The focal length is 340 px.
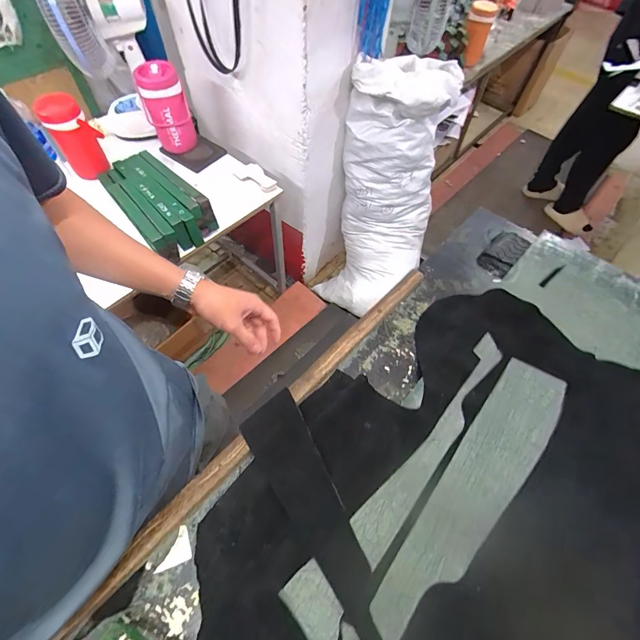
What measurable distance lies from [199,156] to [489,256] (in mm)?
1051

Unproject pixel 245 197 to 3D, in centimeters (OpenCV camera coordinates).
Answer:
(-26.2, -43.1, 121.2)

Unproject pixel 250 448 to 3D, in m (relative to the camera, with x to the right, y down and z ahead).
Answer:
(-0.098, 0.181, 0.486)

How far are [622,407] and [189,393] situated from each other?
65.4 cm

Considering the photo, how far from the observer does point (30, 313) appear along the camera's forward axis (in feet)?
0.660

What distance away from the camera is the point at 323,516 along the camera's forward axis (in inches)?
17.44

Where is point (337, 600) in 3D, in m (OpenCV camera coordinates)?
(0.020, 0.327, 0.402)

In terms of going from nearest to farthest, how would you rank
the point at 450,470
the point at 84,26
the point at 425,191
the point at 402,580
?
the point at 402,580
the point at 450,470
the point at 84,26
the point at 425,191

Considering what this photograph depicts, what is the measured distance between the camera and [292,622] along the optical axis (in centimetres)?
38.1

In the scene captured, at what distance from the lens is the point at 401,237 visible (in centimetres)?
154.1

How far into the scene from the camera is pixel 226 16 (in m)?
1.021

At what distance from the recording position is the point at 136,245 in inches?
17.50

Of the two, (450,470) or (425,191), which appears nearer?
(450,470)

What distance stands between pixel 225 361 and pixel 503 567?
4.448 ft

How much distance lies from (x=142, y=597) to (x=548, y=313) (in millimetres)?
736

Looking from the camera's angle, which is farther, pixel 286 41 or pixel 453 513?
pixel 286 41

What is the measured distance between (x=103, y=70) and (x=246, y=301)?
1195mm

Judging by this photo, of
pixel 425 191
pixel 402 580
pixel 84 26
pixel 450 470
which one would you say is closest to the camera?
pixel 402 580

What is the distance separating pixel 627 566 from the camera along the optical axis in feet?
1.287

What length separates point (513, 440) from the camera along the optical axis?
19.74 inches

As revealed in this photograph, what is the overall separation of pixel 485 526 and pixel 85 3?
167.7 centimetres

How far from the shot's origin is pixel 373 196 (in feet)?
4.614

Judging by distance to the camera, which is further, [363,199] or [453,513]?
[363,199]
